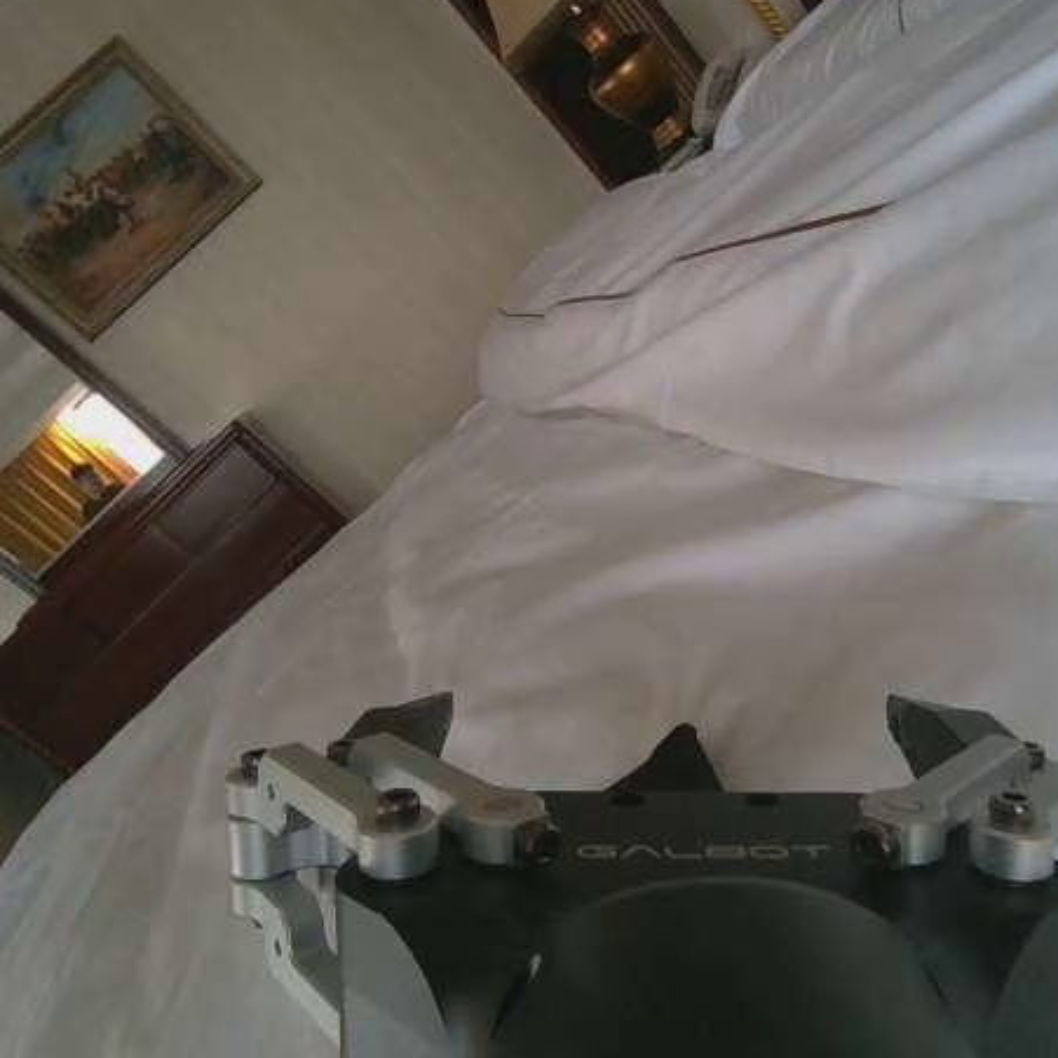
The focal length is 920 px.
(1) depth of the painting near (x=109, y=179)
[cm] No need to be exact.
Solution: Approximately 307 cm.
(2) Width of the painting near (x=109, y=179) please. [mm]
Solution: Approximately 804 mm.
